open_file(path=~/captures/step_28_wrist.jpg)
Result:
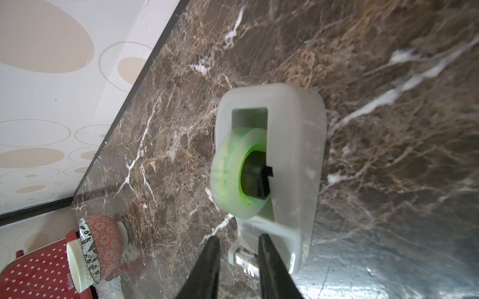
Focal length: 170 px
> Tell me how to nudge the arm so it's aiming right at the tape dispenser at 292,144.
0.02 m right, 0.05 m up.
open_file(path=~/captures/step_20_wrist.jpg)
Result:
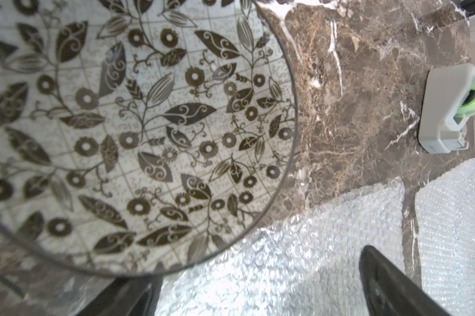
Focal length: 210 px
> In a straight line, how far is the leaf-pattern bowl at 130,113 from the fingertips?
0.10 m.
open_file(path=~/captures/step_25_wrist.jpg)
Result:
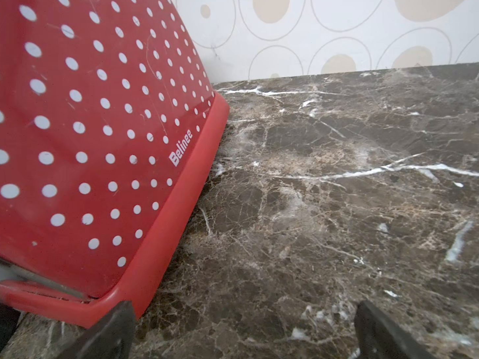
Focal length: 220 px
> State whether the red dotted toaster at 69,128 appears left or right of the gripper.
Left.
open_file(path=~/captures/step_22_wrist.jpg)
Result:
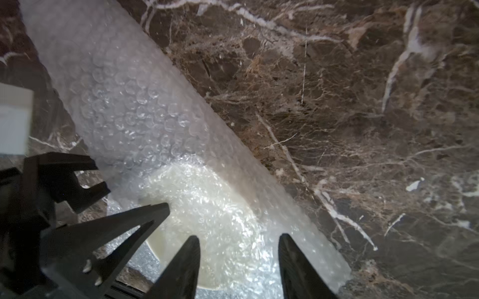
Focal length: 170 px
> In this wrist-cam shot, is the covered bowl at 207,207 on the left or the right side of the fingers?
Left.
